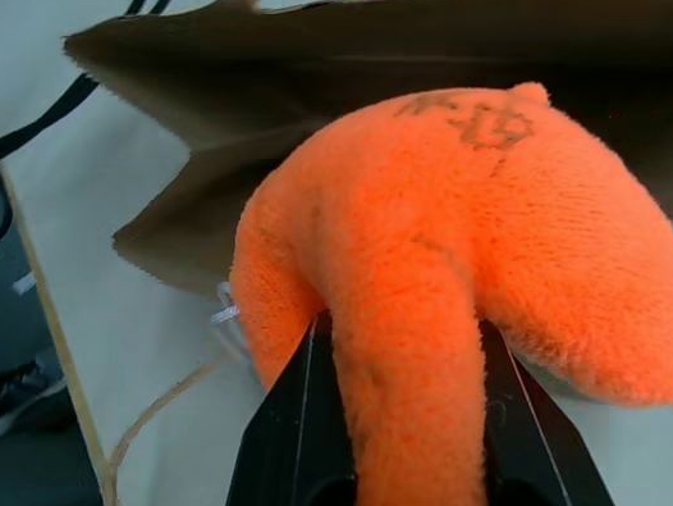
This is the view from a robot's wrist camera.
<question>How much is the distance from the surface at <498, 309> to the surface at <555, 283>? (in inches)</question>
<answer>approx. 0.4 inches</answer>
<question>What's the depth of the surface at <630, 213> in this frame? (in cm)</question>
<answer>approx. 7.6 centimeters</answer>
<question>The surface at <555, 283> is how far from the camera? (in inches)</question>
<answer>approx. 2.8 inches</answer>
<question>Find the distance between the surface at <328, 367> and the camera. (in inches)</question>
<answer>approx. 2.7 inches</answer>
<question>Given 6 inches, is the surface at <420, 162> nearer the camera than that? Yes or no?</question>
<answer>yes</answer>
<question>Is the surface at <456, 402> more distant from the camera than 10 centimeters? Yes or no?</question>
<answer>no</answer>
